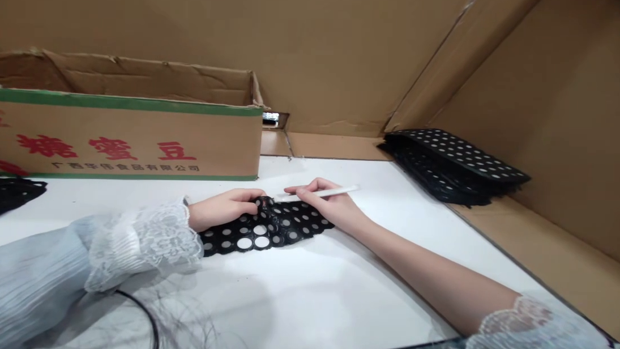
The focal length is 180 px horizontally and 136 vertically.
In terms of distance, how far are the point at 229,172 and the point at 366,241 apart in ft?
0.823

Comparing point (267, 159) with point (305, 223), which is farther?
point (267, 159)

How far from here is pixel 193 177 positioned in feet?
0.916

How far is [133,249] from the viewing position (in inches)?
4.88

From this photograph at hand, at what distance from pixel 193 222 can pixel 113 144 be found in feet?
0.636

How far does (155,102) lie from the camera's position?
0.188 metres

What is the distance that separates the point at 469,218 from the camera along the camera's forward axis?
35.8 cm

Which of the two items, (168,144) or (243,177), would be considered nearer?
(168,144)

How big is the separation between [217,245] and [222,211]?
0.067m

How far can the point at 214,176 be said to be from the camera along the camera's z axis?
11.48 inches

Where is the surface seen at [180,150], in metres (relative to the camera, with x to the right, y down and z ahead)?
(-0.188, -0.047, 0.238)

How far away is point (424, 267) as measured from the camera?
195mm

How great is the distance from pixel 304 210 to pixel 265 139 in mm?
326

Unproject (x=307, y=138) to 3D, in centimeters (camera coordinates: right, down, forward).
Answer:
(-1.4, -13.6, 55.0)

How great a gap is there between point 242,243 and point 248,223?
38mm

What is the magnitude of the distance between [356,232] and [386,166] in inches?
12.39

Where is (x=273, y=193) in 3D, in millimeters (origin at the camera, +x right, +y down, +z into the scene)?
(-67, 47, 310)

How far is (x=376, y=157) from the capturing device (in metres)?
0.525

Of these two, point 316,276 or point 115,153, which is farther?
point 115,153

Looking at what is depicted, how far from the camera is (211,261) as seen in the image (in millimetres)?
179

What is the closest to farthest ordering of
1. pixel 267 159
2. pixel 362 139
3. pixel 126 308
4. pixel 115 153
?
1. pixel 126 308
2. pixel 115 153
3. pixel 267 159
4. pixel 362 139

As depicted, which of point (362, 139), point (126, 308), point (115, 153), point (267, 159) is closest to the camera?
point (126, 308)

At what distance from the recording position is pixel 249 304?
5.92 inches
